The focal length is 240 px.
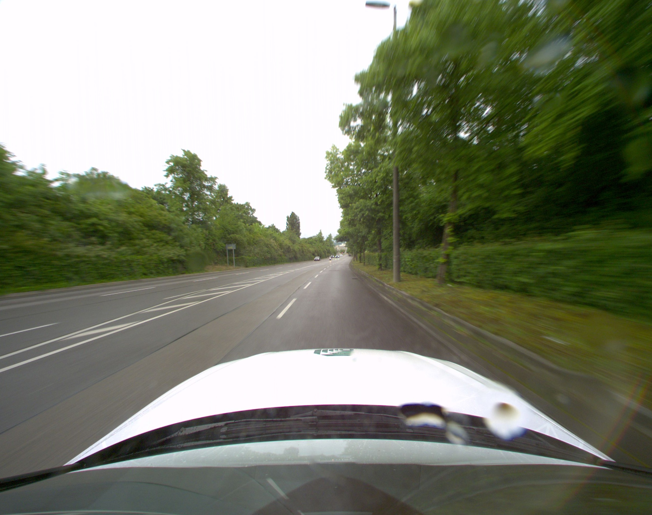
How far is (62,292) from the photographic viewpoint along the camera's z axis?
1072cm

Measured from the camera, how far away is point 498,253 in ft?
18.6

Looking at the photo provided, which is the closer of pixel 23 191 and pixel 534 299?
pixel 534 299

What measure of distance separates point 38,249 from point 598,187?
22343 mm

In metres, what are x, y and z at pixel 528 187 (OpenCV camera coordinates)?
(8.86, -3.01, 10.91)

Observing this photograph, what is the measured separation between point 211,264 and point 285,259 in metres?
24.8

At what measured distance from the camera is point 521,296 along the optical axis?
5.11 m

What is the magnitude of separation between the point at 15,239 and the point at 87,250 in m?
2.72

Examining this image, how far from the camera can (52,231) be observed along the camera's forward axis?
12194mm

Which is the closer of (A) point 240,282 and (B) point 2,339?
(B) point 2,339

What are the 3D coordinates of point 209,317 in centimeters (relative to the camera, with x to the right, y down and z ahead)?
(-308, 154, 619)

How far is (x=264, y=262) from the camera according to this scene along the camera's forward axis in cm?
3984

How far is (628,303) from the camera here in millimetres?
3370

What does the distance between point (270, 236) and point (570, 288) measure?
5069 centimetres

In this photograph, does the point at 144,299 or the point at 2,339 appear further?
the point at 144,299

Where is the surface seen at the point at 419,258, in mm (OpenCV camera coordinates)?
(3953, 87, 10872)

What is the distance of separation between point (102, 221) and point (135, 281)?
405cm

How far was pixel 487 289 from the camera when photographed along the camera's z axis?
20.5 feet

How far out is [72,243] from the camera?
12.7 meters

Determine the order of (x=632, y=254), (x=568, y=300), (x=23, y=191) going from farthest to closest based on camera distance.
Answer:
(x=23, y=191) > (x=568, y=300) > (x=632, y=254)

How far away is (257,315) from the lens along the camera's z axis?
6591mm

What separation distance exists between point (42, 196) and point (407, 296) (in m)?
18.0

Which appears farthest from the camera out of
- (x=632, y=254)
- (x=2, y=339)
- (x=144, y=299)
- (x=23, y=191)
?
(x=23, y=191)
